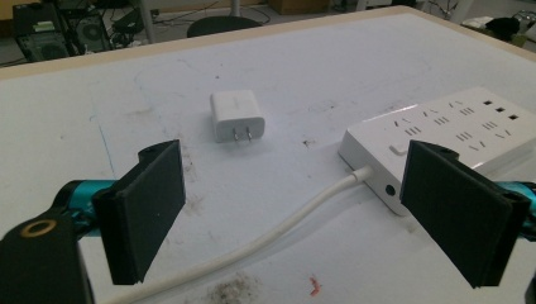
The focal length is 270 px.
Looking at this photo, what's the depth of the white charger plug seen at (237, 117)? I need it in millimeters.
251 mm.
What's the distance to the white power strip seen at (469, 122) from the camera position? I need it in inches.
10.8 in.
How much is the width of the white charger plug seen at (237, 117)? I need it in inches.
1.7 in.
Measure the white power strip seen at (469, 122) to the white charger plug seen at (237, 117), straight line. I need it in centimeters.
23.4 cm.
